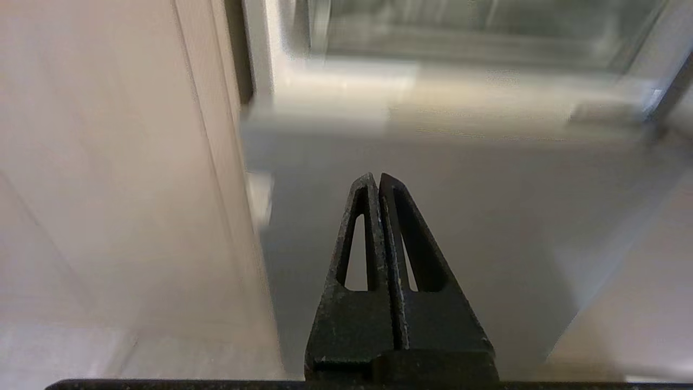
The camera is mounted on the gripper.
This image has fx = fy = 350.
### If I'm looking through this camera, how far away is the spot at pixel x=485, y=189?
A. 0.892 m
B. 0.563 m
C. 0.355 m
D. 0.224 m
B.

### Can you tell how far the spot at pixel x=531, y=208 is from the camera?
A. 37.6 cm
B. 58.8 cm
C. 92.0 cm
B.

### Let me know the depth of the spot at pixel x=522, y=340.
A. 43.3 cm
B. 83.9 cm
B.

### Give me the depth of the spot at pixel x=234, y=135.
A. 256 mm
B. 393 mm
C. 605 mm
C.

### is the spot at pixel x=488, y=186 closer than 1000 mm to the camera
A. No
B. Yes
B.

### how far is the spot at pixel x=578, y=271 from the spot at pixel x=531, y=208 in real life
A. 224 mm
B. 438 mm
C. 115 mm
A.

